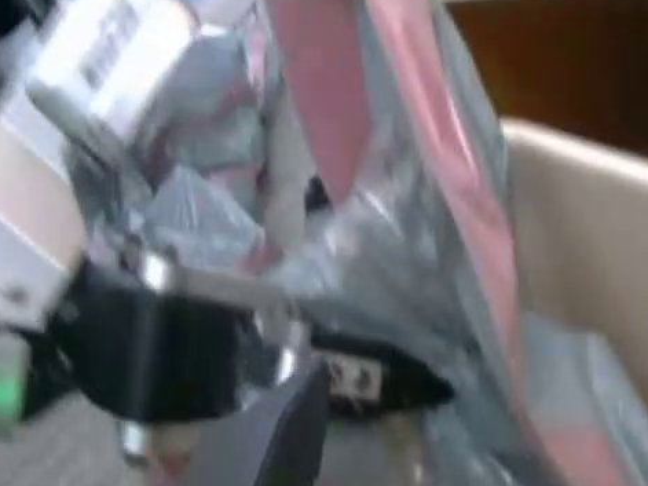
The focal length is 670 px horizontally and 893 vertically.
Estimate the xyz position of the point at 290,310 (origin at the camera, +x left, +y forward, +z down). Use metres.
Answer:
(0.009, 0.206, 0.015)

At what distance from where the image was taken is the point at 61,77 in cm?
18.7

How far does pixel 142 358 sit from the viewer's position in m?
0.175

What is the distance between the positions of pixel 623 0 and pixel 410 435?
65.5 cm

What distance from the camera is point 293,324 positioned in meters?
0.203

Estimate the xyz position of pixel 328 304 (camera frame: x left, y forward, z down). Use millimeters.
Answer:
(-2, 212, 15)

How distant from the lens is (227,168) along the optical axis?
1222 millimetres

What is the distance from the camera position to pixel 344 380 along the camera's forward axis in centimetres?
20.8

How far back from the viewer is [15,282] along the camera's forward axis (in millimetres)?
176

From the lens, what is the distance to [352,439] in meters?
0.217

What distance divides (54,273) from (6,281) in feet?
0.034

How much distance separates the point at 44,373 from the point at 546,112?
22.12 inches

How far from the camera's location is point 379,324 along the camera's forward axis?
214mm

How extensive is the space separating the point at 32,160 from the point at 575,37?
2.023 ft

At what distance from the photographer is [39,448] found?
94.8 cm

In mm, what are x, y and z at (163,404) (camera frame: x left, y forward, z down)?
(40, 178, 31)
